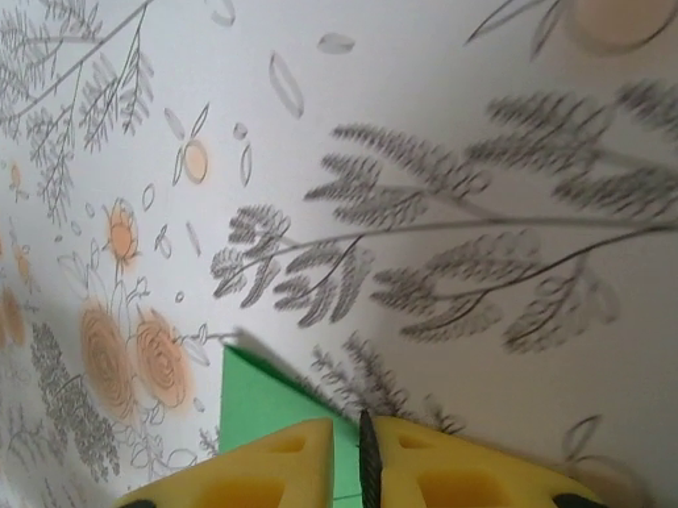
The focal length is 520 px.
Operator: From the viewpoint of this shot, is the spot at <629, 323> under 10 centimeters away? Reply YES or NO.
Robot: YES
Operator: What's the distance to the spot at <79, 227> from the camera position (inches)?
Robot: 6.8 inches
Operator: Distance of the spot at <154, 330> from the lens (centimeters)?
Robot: 14.9 centimeters
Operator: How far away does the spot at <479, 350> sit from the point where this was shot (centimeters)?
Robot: 7.6 centimeters
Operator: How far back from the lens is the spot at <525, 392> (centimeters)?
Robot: 7.3 centimeters
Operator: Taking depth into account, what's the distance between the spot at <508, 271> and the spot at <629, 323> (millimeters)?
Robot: 16 millimeters
